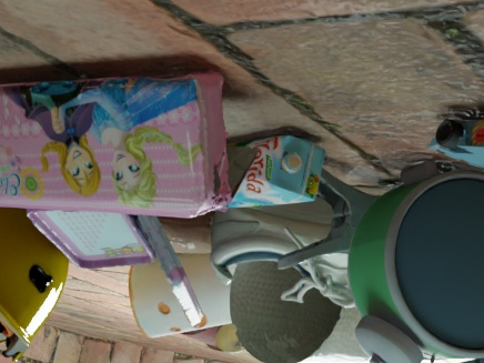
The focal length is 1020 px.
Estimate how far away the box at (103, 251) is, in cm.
81.3
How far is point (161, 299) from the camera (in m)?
0.985
